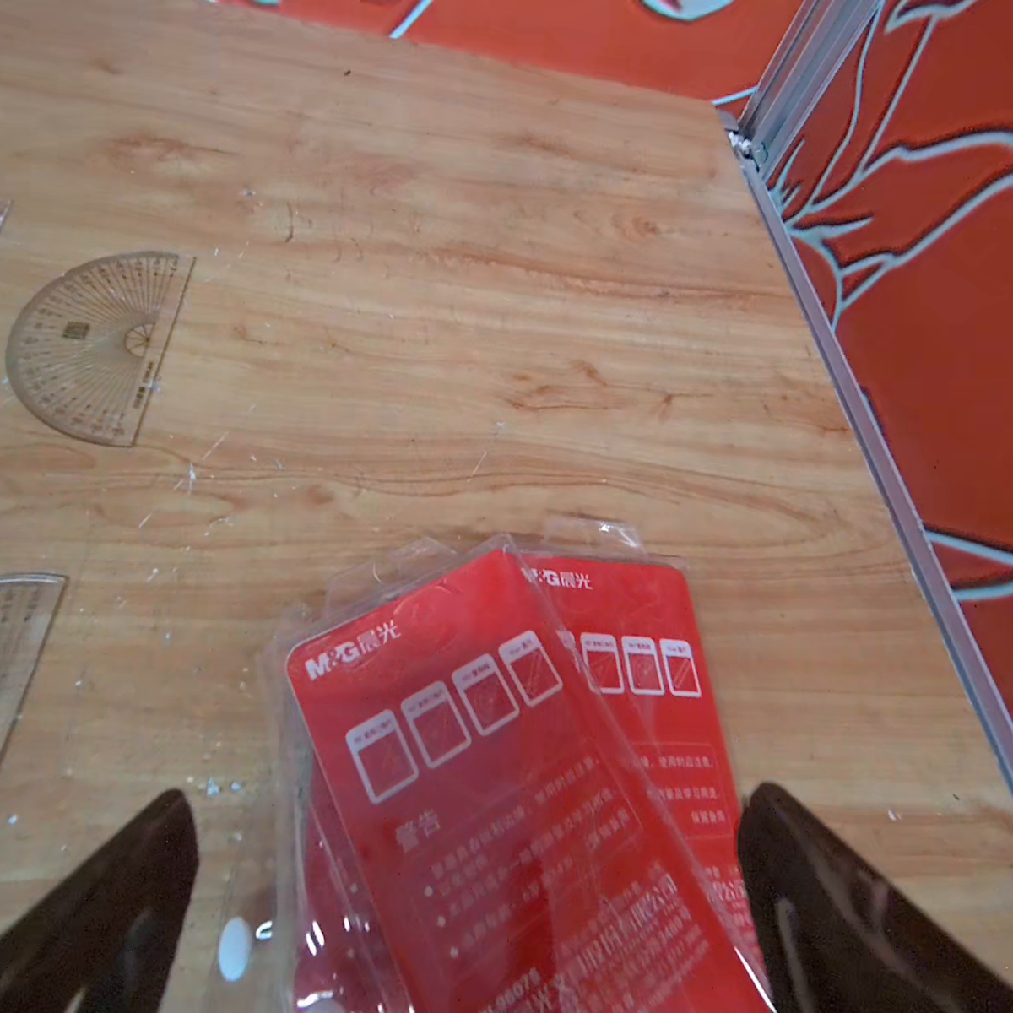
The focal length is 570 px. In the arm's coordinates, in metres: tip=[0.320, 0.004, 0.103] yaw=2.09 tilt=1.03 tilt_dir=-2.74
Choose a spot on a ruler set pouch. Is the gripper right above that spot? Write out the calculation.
Ruler set pouch: at (475, 673)
Where the gripper would land: (424, 837)
Gap right in the picture ≈ 0.014 m
Gap up in the picture ≈ 0.042 m
Picture right, in the arm's axes = (cos(yaw), sin(yaw)) = (cos(2.09), sin(2.09)) = (-0.496, 0.868)
Picture up, in the arm's axes = (-sin(yaw), cos(yaw)) = (-0.868, -0.496)
Move = gap right · picture right + gap up · picture up = 0.014 · (-0.496, 0.868) + 0.042 · (-0.868, -0.496) = (-0.043, -0.009) m
New position = tip + move = (0.320, 0.004) + (-0.043, -0.009) = (0.277, -0.005) m
Distance to move = √((-0.043)² + (-0.009)²) = 0.044 m
Lined up (within 0.02 m)? 0.044 ≥ 0.02, so no
